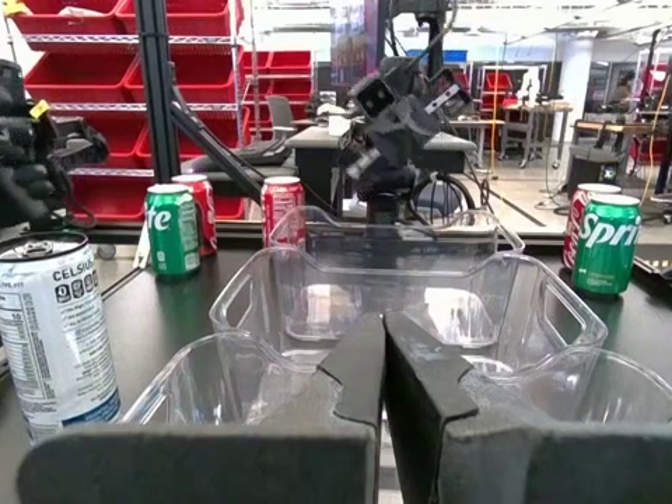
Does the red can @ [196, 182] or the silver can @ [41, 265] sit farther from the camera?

The red can

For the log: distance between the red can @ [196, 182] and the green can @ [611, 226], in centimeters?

57.7 centimeters

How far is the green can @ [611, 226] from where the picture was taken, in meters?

0.563 meters

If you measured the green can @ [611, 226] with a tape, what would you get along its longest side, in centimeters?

12.9 centimeters

